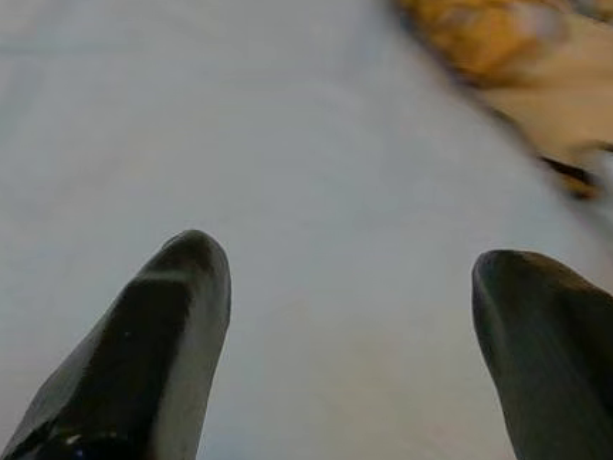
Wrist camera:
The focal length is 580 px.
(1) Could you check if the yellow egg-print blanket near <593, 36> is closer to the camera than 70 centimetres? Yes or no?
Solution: Yes
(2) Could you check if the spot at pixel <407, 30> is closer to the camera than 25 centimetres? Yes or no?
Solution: No
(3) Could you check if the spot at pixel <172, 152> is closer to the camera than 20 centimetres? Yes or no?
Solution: No
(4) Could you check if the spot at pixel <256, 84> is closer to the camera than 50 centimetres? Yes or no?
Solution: Yes
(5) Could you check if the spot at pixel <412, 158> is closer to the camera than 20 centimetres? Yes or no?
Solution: No
